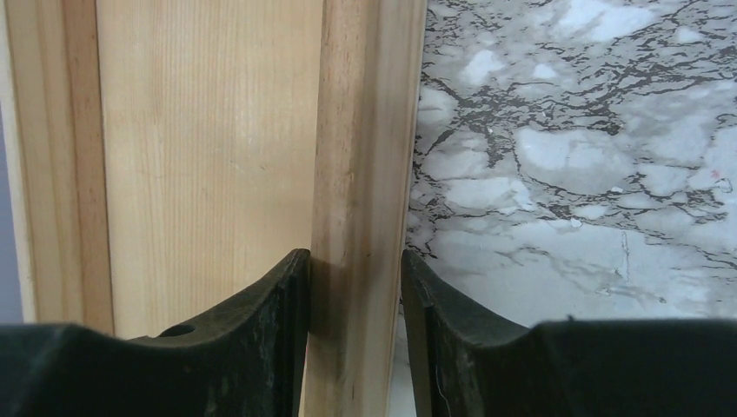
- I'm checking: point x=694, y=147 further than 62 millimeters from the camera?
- yes
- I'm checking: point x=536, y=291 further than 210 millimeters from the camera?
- no
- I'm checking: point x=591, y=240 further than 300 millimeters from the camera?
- no
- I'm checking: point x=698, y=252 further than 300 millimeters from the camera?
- no
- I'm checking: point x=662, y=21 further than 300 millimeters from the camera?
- no
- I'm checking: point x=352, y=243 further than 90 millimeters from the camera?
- yes
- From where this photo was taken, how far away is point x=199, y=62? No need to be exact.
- 206 millimeters
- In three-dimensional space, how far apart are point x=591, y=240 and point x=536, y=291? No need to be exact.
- 28 millimeters
